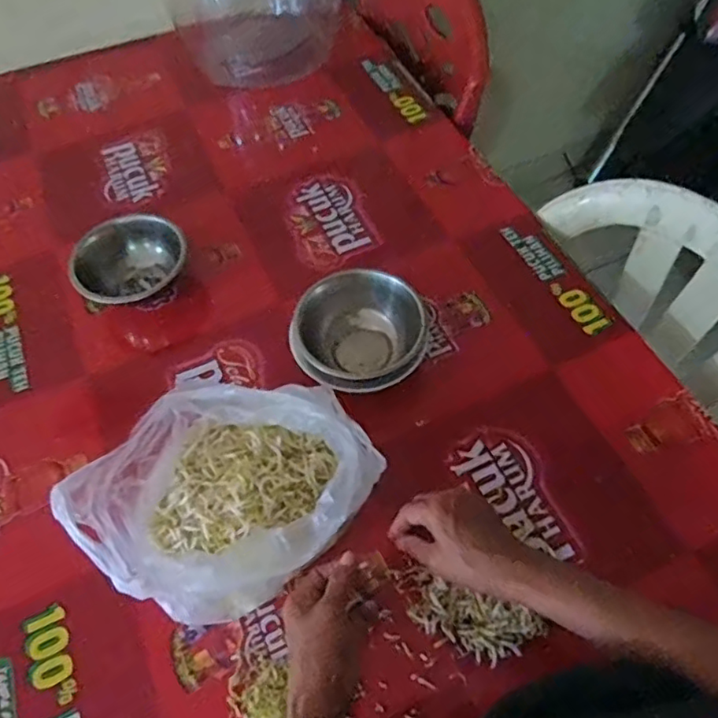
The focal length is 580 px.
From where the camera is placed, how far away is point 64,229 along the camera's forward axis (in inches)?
31.63

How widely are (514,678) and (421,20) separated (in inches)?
39.86

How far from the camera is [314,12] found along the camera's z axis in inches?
40.65

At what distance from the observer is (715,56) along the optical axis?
1.511 metres

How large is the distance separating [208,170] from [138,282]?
0.780ft

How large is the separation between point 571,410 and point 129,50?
0.988m

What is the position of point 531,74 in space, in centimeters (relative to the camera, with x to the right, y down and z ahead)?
(55.0, -91.0, 184.8)

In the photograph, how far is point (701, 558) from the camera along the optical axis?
0.538 metres

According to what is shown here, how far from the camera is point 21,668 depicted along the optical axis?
19.71 inches

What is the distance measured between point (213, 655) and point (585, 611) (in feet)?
1.022

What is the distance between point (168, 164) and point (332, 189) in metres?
0.266

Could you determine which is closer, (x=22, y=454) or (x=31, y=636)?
(x=31, y=636)

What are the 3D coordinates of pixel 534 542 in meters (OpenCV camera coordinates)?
(0.163, 0.171, 0.539)

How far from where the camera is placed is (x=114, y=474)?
49.5 cm

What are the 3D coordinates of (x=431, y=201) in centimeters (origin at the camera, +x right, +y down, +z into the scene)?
(10.2, -22.3, 81.6)

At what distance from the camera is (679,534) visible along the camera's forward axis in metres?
0.551

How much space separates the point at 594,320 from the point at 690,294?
0.125m

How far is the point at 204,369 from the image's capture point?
654 millimetres

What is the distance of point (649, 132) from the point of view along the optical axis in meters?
1.789

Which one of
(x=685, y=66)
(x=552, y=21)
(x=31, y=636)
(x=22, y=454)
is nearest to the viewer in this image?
(x=31, y=636)

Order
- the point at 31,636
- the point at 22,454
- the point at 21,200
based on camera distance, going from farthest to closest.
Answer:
the point at 21,200 > the point at 22,454 > the point at 31,636

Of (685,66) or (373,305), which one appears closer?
(373,305)

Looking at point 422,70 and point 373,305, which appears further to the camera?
point 422,70
